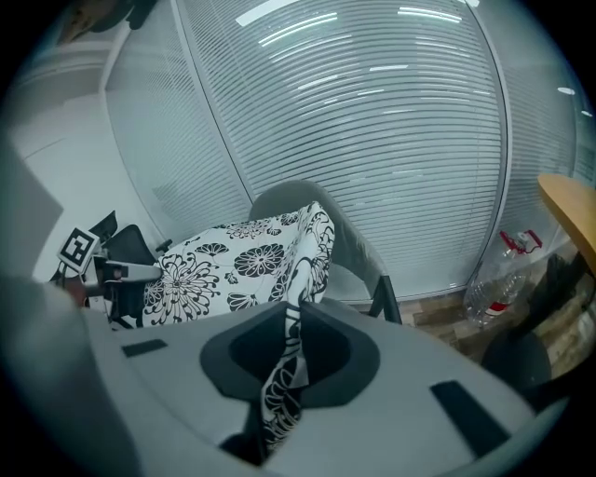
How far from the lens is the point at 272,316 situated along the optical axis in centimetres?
8.0

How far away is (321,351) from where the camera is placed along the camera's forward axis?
7.3 centimetres

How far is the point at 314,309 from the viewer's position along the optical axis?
8.6cm

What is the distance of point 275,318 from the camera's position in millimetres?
82

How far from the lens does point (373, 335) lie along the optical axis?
0.054 m

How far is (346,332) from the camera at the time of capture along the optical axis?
0.197 feet

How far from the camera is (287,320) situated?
9.3 cm

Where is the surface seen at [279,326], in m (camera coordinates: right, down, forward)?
(-0.013, 0.061, 0.086)

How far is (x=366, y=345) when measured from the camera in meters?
0.049

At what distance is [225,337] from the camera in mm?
53
